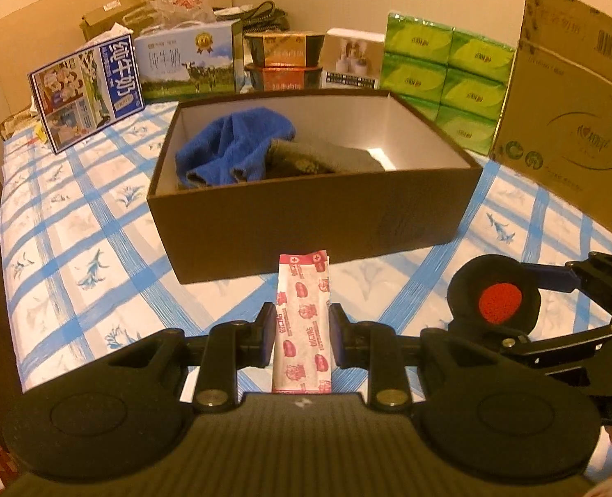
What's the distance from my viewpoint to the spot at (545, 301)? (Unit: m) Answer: 0.305 m
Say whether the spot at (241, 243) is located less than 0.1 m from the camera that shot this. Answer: no
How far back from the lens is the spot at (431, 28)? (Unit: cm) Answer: 43.7 cm
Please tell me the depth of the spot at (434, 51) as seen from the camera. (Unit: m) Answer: 0.465 m
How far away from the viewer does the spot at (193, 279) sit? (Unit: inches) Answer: 12.3 in
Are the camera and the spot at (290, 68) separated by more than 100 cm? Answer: no
